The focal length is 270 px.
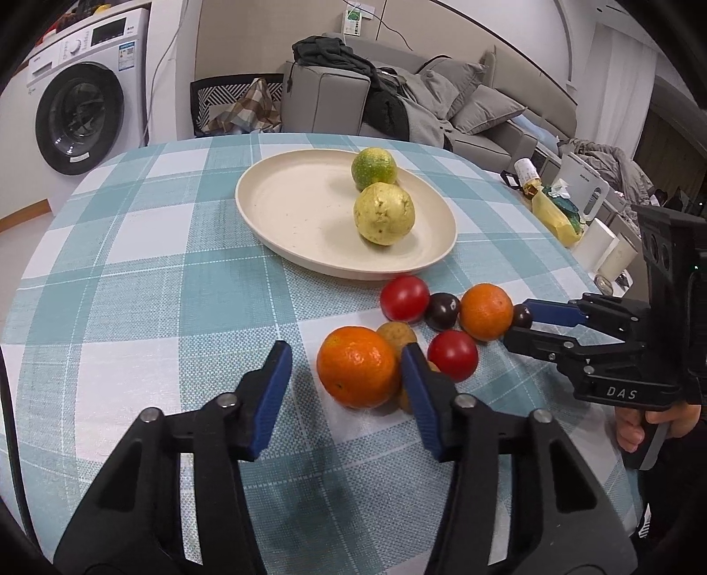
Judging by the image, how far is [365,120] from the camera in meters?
0.885

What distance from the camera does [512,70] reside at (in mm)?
1350

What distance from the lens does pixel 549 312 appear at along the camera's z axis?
17.8 cm

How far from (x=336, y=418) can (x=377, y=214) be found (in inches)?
5.26

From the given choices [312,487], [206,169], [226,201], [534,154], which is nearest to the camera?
[312,487]

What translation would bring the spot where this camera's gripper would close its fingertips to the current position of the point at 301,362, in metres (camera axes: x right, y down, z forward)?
(-0.024, 0.013, 0.014)

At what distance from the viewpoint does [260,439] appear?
0.066 metres

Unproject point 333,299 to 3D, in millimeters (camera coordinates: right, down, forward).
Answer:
(-8, 15, 180)

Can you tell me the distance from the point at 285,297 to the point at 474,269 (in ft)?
0.563

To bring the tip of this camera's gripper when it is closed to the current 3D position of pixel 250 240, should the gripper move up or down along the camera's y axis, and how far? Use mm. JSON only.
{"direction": "up", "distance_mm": 63}

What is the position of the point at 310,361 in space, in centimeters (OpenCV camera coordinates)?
(-2.0, 4.7, 14.6)

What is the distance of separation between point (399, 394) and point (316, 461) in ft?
0.175

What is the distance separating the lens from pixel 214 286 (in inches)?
6.57

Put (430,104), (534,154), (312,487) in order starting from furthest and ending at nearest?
(534,154) > (430,104) > (312,487)

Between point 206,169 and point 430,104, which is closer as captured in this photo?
point 206,169

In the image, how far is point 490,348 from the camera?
0.174 meters

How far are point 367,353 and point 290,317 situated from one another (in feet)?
0.222

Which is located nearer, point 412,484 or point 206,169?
point 412,484

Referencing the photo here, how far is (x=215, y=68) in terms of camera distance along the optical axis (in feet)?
3.382

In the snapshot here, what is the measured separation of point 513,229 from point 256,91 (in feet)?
4.677

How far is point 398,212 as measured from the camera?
7.33 inches

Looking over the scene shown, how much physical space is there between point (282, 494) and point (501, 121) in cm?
172.8

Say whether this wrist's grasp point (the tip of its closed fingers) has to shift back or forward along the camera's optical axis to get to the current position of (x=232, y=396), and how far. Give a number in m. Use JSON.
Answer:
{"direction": "back", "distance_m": 0.056}

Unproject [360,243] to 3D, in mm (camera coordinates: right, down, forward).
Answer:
(12, -27, 221)

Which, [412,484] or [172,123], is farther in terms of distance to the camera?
[172,123]

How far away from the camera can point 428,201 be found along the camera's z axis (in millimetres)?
269

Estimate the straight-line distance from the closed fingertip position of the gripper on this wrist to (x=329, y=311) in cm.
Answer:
4.5
